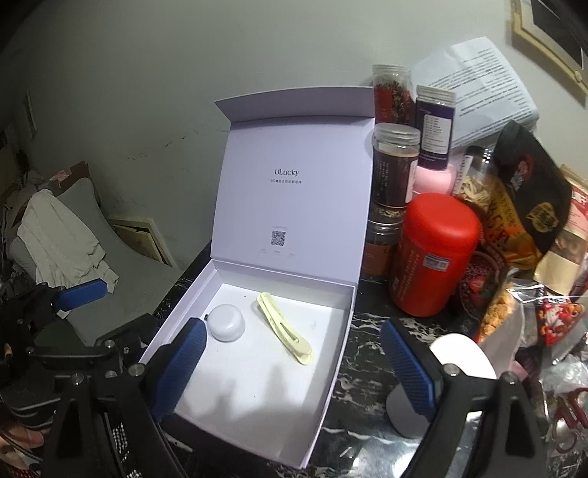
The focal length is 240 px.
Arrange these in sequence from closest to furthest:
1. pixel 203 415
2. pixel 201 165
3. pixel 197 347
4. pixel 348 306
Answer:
pixel 197 347, pixel 203 415, pixel 348 306, pixel 201 165

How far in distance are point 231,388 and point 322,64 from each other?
1.695ft

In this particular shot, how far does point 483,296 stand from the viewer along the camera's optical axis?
209 mm

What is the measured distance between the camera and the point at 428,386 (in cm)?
5.9

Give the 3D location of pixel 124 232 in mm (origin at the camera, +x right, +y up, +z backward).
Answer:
(-763, 44, -879)

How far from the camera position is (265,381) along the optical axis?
0.823 ft

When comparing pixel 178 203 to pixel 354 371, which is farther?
pixel 178 203

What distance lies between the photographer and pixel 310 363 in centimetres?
26.3

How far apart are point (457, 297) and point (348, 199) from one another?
0.204m

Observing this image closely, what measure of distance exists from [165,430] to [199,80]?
639 mm

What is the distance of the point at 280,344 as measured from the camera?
0.289 metres

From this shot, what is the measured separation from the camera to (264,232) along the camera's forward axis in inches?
12.73

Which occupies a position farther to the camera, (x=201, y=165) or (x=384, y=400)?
(x=201, y=165)

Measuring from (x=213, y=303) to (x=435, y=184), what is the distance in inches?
14.73

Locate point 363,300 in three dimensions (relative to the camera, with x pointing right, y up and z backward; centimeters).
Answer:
(10.3, -9.1, -33.5)

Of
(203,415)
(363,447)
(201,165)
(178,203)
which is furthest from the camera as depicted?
(178,203)

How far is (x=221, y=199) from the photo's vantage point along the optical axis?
348mm

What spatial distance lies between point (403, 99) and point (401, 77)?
0.121ft

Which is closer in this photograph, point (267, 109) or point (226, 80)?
point (267, 109)

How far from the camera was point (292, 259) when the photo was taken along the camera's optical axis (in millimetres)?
311

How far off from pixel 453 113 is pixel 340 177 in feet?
0.613

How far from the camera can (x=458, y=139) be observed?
277mm

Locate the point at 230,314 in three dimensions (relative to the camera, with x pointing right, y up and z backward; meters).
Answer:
(-0.083, -0.098, -0.291)
